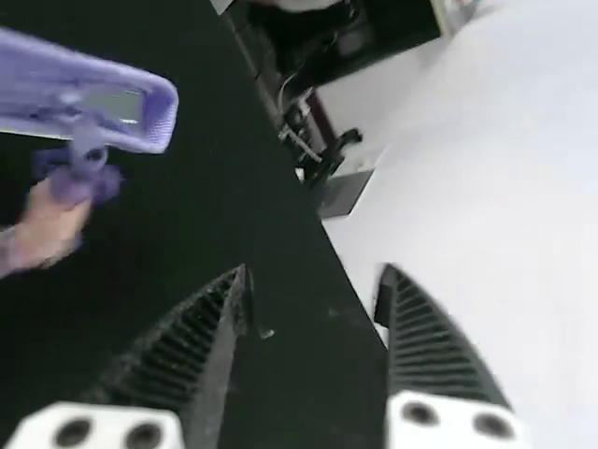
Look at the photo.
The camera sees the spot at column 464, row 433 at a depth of 74 mm.
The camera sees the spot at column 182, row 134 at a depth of 381 mm.
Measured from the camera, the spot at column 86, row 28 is 327 mm away.
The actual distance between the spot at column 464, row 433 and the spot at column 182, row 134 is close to 352 mm.
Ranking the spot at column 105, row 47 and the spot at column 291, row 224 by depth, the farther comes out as the spot at column 291, row 224.
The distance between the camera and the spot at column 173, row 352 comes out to 93 mm.
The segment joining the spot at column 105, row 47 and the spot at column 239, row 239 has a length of 200 mm.
